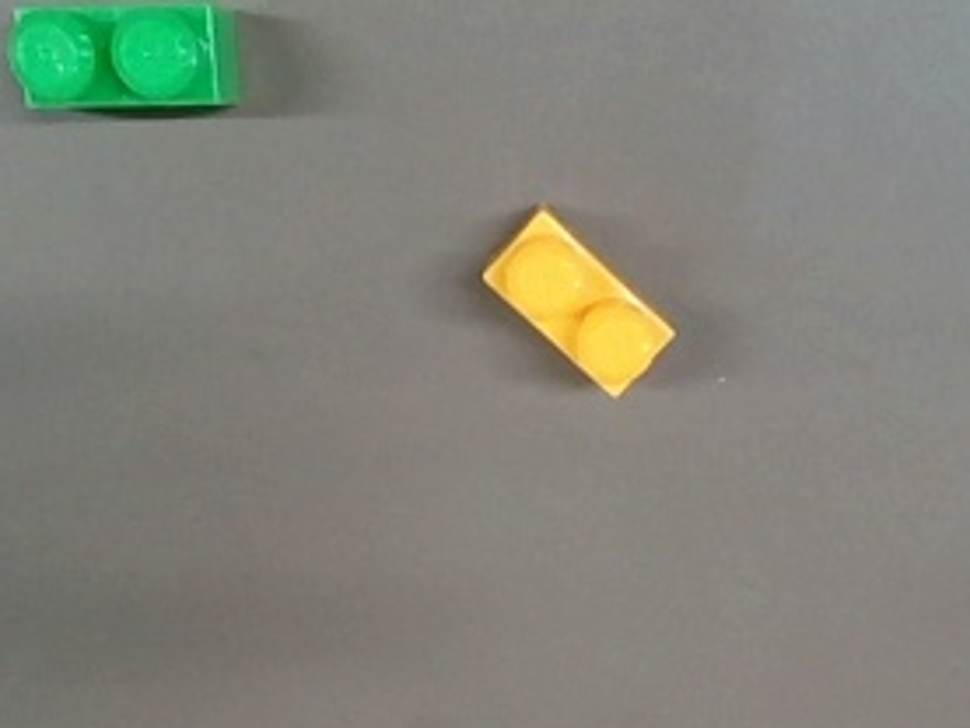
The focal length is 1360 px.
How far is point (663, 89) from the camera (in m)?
0.474
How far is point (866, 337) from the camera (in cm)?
50.3
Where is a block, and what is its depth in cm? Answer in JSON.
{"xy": [548, 274], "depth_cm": 45.5}
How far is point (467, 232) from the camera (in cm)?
48.8
